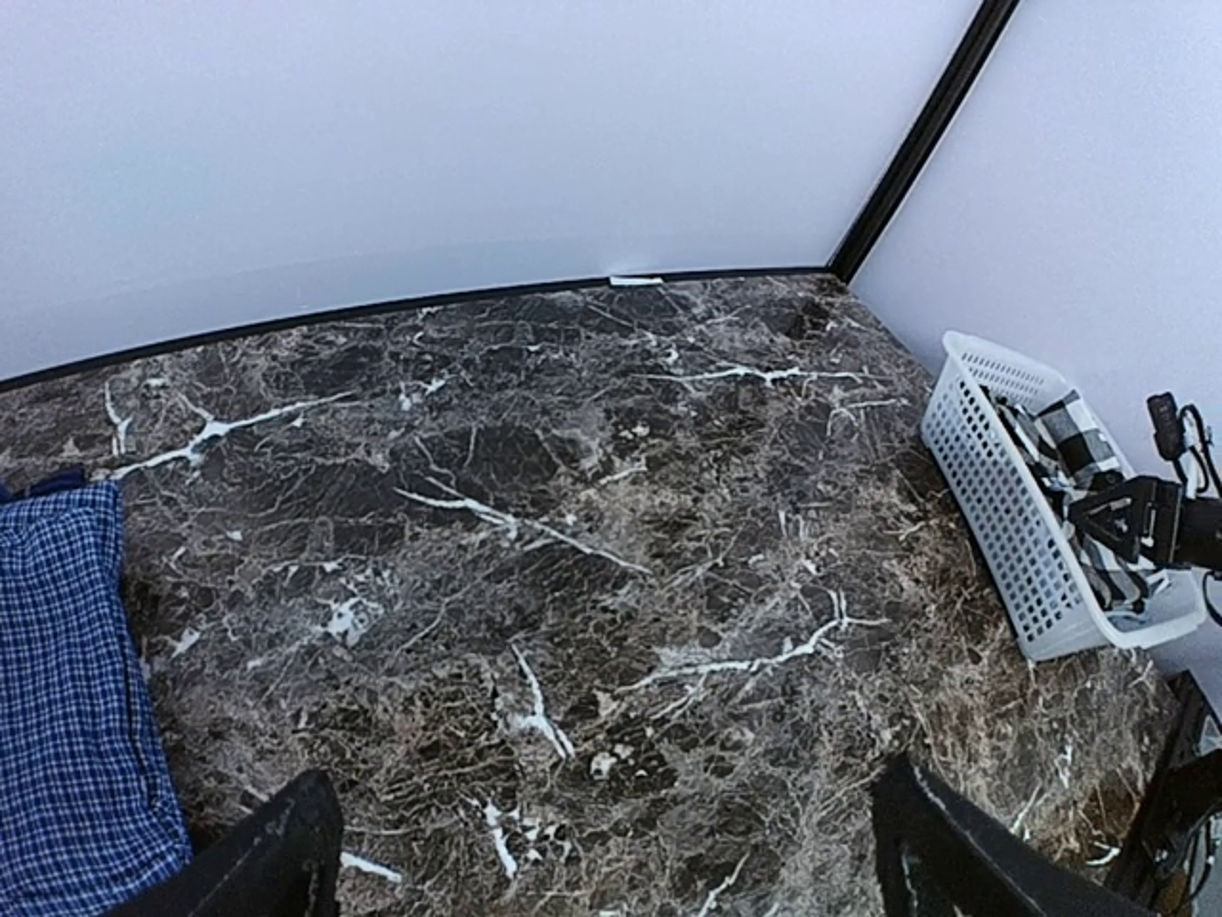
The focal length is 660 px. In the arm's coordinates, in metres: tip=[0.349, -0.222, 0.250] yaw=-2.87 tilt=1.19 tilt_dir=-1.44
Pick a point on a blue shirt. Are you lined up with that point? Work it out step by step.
Blue shirt: pixel (67, 707)
Spot straight below the gripper: (449, 898)
Offset right in the image ≈ -0.183 m
Offset up in the image ≈ 0.039 m
Image right, in the arm's axes = (cos(yaw), sin(yaw)) = (cos(-2.87), sin(-2.87)) = (-0.963, -0.268)
Image up, in the arm's axes = (-sin(yaw), cos(yaw)) = (0.268, -0.963)
Move = offset right * image right + offset up * image up = -0.183 * (-0.963, -0.268) + 0.039 * (0.268, -0.963) = (0.187, 0.011) m
Goal = tip + move = (0.349, -0.222) + (0.187, 0.011) = (0.536, -0.211) m
Distance to move = sqrt(0.187^2 + 0.011^2) = 0.187 m
Lined up (within 0.02 m)? 0.187 >= 0.02, so no
